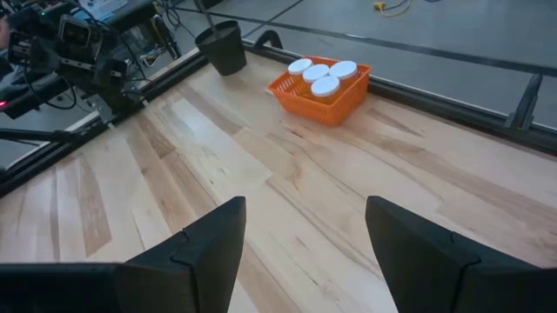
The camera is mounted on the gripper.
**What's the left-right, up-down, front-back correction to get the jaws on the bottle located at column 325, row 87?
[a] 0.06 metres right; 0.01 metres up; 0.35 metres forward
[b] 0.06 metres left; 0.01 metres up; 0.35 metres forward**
a

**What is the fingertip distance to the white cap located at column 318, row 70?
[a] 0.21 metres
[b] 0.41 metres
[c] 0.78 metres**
b

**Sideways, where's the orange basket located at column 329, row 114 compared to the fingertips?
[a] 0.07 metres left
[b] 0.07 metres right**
b

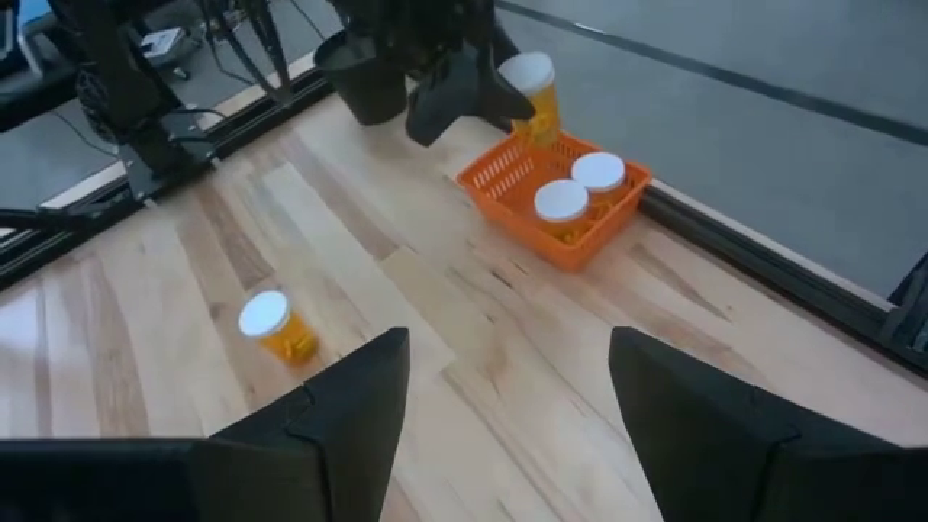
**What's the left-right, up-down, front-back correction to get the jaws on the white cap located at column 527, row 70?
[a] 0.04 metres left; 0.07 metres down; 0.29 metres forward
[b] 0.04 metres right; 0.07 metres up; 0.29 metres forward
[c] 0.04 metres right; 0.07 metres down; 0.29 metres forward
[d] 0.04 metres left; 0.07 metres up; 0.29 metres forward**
b

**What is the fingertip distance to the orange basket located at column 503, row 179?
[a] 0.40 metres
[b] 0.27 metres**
a

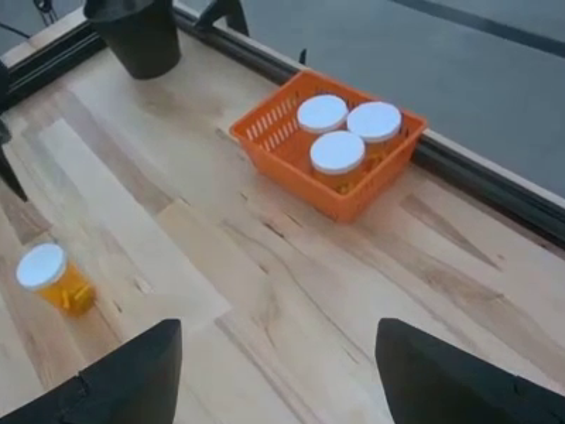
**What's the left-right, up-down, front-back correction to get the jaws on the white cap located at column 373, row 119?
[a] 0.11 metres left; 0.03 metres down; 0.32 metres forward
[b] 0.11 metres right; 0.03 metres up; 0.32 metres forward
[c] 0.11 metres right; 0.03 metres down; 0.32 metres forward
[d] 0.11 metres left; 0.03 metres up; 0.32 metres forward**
b

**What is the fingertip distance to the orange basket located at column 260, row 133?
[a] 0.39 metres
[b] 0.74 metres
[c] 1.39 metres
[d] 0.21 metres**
a

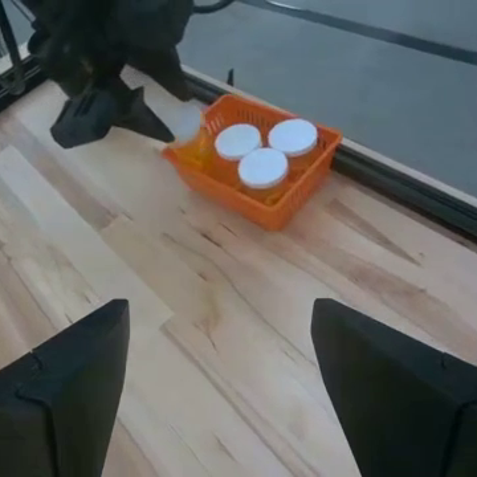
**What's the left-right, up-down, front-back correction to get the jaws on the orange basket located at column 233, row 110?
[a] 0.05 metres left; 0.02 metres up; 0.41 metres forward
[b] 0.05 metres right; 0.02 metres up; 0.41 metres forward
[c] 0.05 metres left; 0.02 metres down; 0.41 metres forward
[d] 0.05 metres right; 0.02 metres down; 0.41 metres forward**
b

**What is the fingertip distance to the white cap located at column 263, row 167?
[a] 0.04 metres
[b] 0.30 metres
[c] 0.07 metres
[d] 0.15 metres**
b

